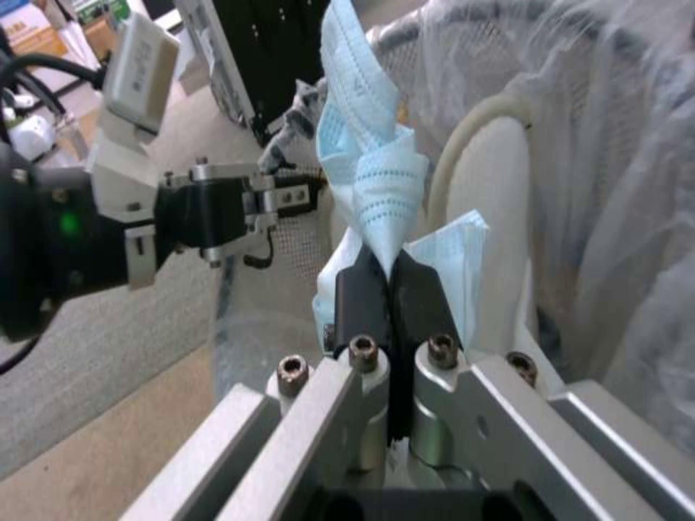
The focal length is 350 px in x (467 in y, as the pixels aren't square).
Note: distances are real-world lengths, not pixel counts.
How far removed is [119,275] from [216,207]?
54mm

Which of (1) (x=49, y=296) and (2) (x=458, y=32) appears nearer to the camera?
(1) (x=49, y=296)

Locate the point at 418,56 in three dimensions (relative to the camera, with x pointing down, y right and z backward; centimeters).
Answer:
(-9.8, 4.5, -22.6)

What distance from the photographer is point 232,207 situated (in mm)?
194

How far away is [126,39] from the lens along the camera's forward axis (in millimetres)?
169

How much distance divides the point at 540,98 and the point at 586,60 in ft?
0.077

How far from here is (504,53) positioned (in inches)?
7.69

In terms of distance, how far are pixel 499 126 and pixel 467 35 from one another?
0.045m

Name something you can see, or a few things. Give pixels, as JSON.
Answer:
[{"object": "crumpled light-blue face mask", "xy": [373, 181]}]

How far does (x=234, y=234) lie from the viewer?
19.7cm

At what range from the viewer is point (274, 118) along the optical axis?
1.255 m

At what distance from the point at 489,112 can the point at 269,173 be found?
14.0 centimetres

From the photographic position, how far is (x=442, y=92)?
0.225m

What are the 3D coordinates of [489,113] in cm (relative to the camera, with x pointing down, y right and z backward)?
(-6.4, 8.1, -20.4)

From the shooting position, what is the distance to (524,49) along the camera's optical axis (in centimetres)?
18.8

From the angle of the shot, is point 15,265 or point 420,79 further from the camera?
point 420,79

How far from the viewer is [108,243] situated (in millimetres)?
167

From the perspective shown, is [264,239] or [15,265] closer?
[15,265]
